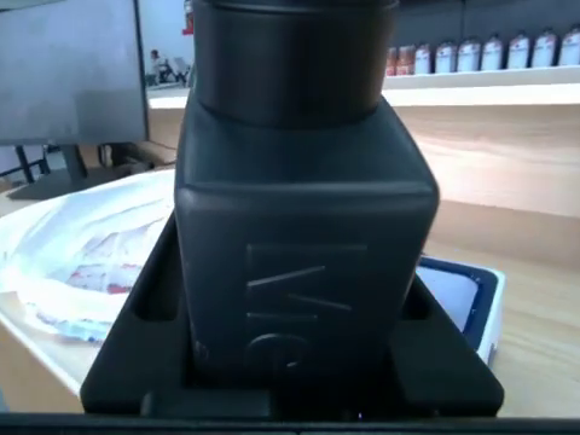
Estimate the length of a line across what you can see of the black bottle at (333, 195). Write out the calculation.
True size ≈ 3.6 cm
Edge pixels: (175, 195), (438, 195)
Size in pixels = 438 − 175 = 263 px
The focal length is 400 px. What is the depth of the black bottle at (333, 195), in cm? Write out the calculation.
Distance from the camera = focal length × true size ÷ size in pixels = 400 × 3.6 ÷ 263 = 5.5 cm
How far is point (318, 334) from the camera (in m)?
0.069
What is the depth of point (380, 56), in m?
0.061
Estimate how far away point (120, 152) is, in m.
1.014
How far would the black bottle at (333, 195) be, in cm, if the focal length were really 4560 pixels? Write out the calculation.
Distance from the camera = focal length × true size ÷ size in pixels = 4560 × 3.6 ÷ 263 = 62.4 cm
